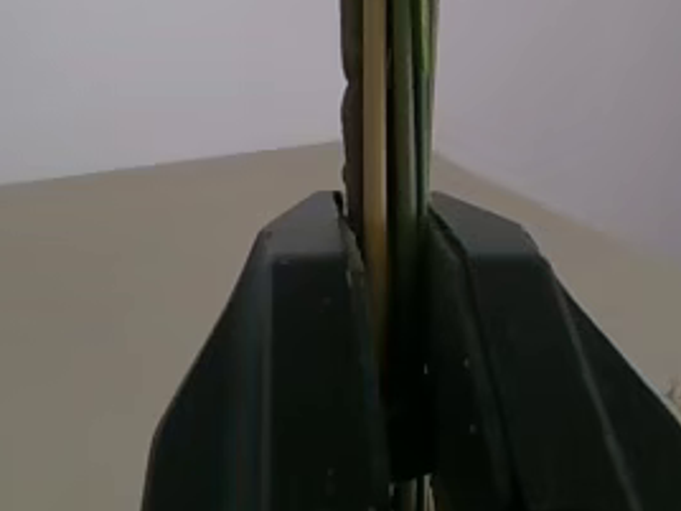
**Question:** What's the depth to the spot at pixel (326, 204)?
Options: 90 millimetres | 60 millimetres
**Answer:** 90 millimetres

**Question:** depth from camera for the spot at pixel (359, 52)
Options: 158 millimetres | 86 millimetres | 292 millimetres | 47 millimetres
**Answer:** 86 millimetres

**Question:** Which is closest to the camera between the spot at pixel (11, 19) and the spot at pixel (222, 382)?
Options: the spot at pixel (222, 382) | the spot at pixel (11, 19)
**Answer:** the spot at pixel (222, 382)

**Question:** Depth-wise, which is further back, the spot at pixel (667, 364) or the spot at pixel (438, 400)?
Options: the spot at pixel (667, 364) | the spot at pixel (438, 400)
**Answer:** the spot at pixel (667, 364)

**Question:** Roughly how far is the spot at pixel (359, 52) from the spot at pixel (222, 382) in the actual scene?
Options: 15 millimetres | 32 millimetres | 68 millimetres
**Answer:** 32 millimetres

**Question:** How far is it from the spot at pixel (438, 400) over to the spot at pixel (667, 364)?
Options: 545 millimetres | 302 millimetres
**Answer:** 545 millimetres

